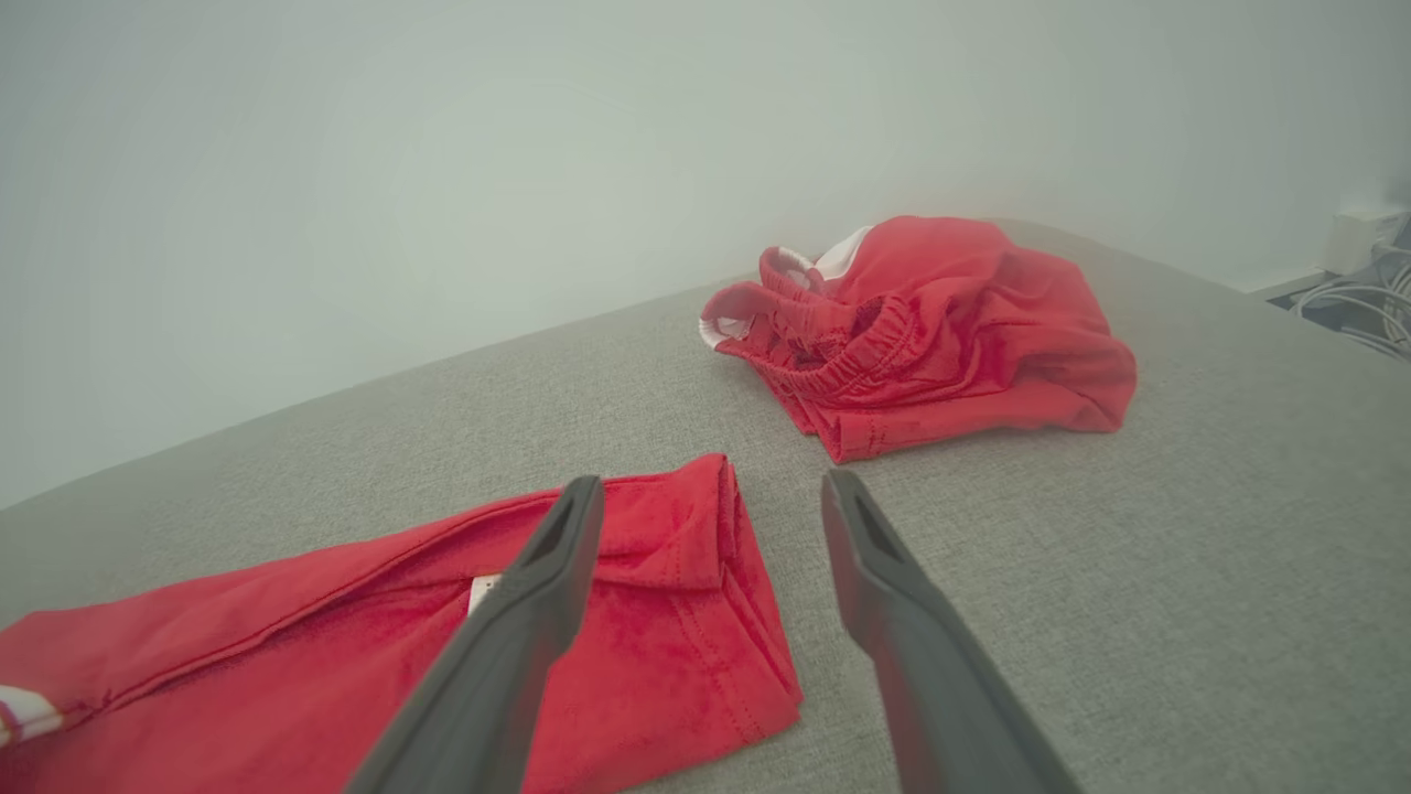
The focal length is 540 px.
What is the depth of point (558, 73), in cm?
50.0
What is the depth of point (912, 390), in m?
0.233
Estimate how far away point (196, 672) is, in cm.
20.1
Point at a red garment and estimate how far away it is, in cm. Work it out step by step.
Location: (923, 340)
Edge pixels: (734, 354), (1102, 313)
Span in pixels = sqrt((1102 - 734)^2 + (354 - 313)^2) = 370 px
True span: about 16.3 cm
Distance = focal length * true span / span in pixels = 540 * 16.3 / 370 = 23.8 cm
